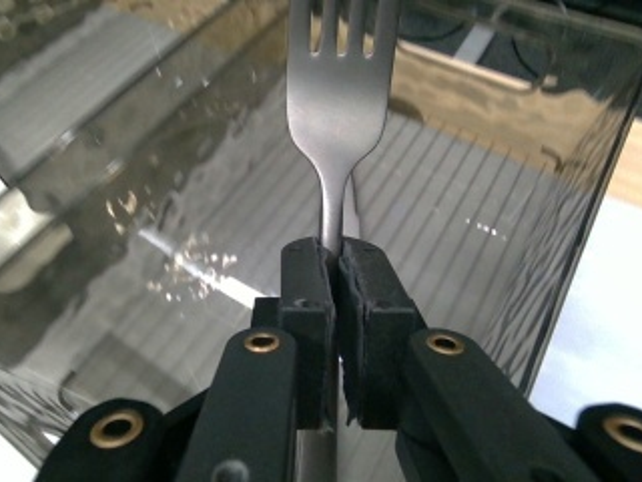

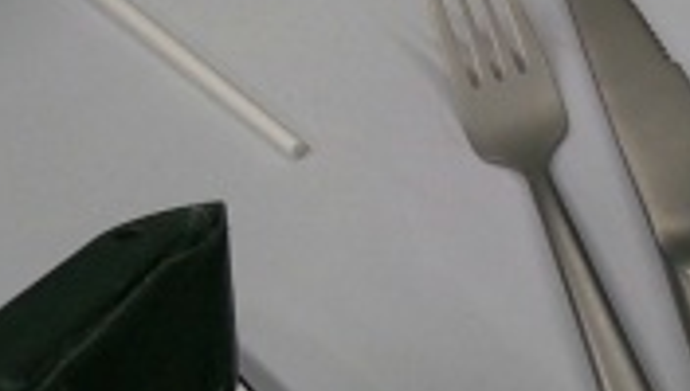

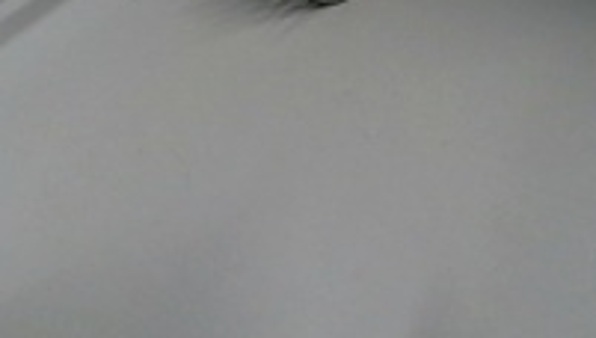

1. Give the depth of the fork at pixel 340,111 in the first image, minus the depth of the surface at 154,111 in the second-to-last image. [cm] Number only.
-15.4
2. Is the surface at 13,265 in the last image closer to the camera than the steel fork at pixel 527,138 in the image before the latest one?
yes
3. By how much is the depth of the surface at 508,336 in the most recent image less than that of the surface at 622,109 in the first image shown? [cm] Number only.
3.5
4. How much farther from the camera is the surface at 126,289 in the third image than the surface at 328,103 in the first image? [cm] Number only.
7.0
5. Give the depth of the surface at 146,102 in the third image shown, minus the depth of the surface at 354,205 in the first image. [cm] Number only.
-3.4
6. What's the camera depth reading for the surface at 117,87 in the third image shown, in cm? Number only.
20.5
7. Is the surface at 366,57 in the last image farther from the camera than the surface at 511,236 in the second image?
yes
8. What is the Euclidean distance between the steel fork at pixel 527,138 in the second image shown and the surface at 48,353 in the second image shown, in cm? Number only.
13.8
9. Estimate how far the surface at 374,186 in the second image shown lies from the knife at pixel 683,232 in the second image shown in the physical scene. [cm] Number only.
7.0
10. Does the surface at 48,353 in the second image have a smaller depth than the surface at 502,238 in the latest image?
yes
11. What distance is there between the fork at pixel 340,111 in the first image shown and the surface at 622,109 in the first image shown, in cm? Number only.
17.2
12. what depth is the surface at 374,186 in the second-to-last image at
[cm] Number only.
19.5
